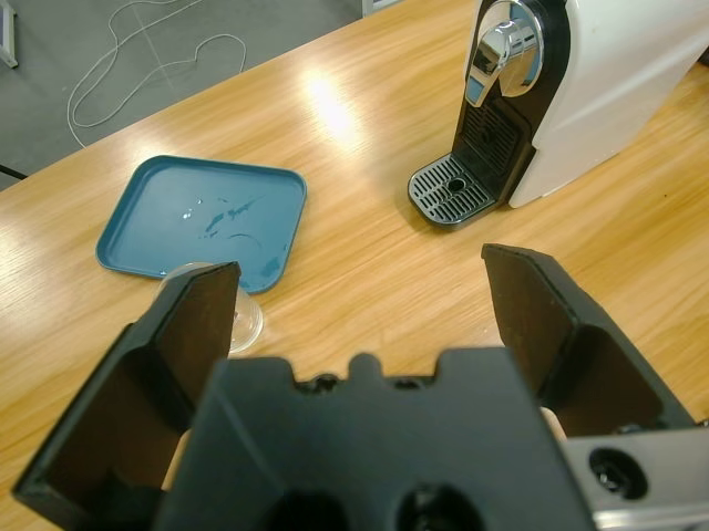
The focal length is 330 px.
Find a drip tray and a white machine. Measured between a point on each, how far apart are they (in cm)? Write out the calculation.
Drip tray: pixel (447, 194), depth ≈ 37.4 cm
White machine: pixel (569, 76), depth ≈ 21.9 cm
Gap in the image plane ≈ 5.6 cm
Depth gap = 37.4 - 21.9 = 15.5 cm
Straight-line distance = √(gap in the image plane² + depth gap²) = √(5.6² + 15.5²) = 16.5 cm
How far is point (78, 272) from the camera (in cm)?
39.8
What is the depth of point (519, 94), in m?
0.248
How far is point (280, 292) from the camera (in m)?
0.369
